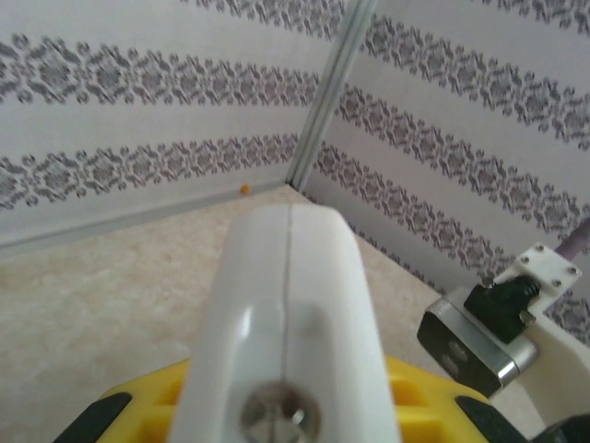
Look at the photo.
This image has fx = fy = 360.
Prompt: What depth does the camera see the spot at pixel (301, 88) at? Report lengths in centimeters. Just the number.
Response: 72.7

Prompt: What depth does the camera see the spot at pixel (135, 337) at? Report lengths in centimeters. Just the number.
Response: 39.3

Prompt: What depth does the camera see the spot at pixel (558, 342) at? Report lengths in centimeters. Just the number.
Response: 13.4

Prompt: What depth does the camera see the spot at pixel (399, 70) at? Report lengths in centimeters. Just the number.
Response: 68.1

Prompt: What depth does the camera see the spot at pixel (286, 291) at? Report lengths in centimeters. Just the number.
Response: 6.4

